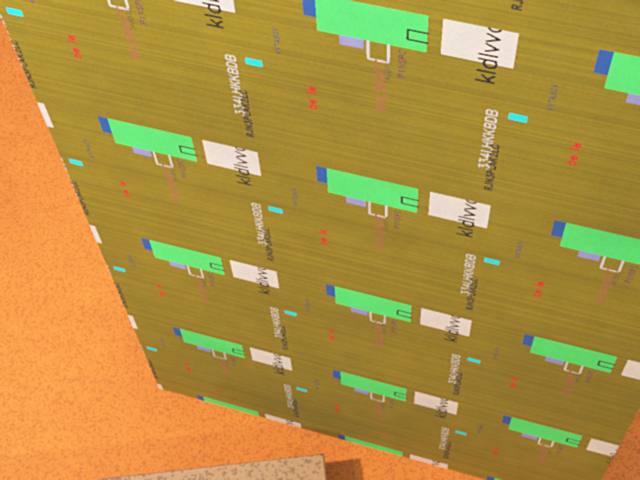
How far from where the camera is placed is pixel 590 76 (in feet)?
0.782

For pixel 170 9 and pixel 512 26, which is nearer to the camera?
pixel 512 26

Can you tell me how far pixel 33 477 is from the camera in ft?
1.568

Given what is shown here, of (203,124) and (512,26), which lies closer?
(512,26)

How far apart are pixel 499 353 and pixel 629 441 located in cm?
14.5

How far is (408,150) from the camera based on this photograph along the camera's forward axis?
11.12 inches

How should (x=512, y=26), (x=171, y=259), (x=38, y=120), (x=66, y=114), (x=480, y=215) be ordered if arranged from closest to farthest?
(x=512, y=26) < (x=480, y=215) < (x=66, y=114) < (x=171, y=259) < (x=38, y=120)

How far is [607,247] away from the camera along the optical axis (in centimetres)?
29.2

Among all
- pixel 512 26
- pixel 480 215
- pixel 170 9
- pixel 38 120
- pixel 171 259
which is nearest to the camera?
pixel 512 26

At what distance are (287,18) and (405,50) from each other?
29 mm

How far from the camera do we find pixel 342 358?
40.6 centimetres

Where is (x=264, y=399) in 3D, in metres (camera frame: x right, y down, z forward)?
(-0.025, 0.071, 0.468)

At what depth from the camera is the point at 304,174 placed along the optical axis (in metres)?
0.307

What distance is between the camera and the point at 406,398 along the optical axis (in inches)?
16.51

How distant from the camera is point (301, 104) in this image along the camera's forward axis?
280 millimetres

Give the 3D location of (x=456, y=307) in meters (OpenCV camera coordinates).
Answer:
(0.045, 0.022, 0.346)

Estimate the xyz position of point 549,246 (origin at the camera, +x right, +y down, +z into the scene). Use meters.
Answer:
(0.065, 0.002, 0.300)

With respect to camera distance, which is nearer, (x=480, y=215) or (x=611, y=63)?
(x=611, y=63)

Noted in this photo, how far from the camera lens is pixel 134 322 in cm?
44.0

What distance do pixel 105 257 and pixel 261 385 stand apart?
3.88 inches

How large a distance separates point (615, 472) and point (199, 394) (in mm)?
190

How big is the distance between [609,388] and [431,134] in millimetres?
136

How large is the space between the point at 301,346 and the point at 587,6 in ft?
0.712
